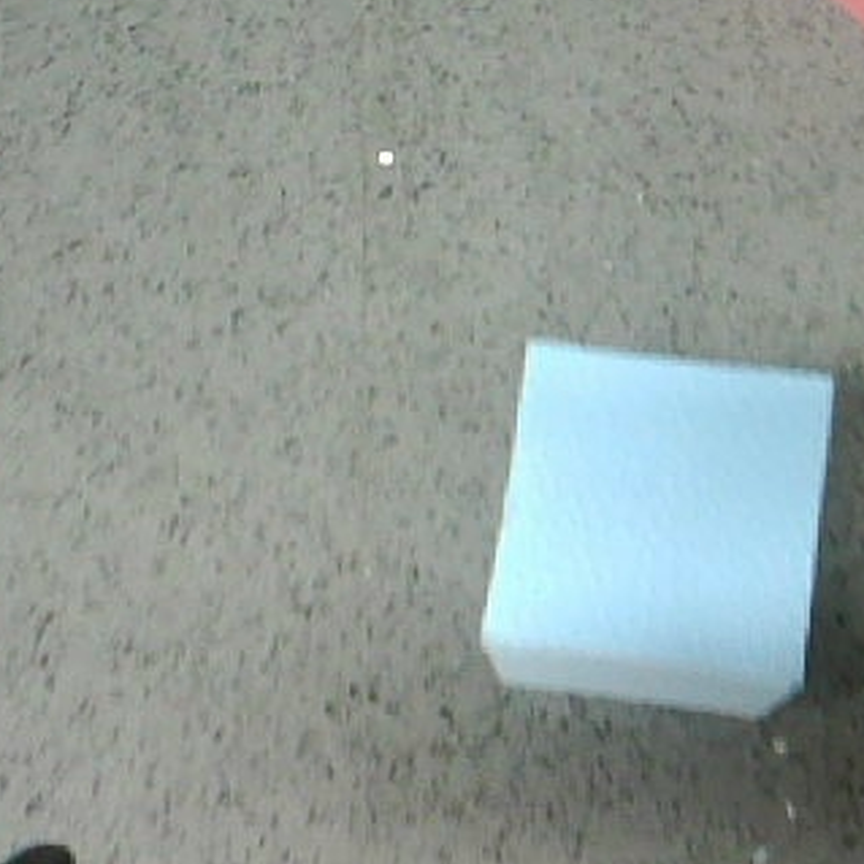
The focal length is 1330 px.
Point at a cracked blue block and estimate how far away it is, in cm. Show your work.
Location: (662, 524)
Edge pixels: (504, 513), (816, 549)
Apparent size = √((816 − 504)² + (549 − 513)²) = 314 px
True size ≈ 5.9 cm
Distance = focal length × true size ÷ apparent size = 1330 × 5.9 ÷ 314 = 25.0 cm
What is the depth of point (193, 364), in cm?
32.7
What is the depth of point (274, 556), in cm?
31.5
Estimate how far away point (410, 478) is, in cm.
31.9
